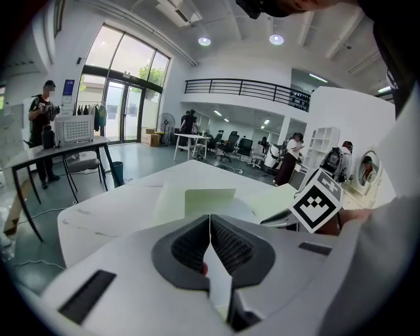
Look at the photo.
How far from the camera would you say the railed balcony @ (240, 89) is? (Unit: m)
Approx. 4.02 meters
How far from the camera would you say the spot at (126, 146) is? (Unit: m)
Approx. 3.45 meters
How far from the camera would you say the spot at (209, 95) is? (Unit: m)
Approx. 4.58 meters
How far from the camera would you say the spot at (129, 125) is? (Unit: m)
Approx. 3.61 meters
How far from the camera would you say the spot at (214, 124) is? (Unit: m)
Approx. 7.82 meters
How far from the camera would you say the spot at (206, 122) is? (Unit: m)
Approx. 7.55 meters
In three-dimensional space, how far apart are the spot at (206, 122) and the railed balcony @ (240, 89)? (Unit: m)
Approx. 3.94 meters
